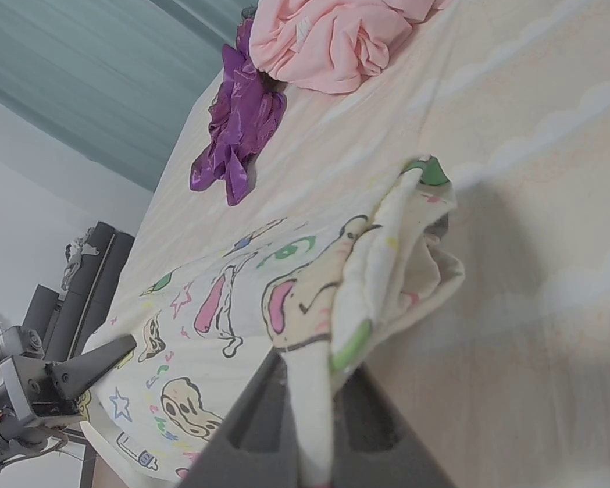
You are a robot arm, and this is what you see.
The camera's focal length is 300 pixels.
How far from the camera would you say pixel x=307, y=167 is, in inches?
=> 11.0 in, roughly.
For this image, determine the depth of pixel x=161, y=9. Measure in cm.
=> 116.5 cm.
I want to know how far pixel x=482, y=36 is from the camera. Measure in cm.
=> Roughly 15.9 cm.
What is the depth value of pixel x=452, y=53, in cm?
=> Estimated at 17.6 cm.
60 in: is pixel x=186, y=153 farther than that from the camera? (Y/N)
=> N
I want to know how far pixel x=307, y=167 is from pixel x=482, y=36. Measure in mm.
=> They're about 186 mm apart.
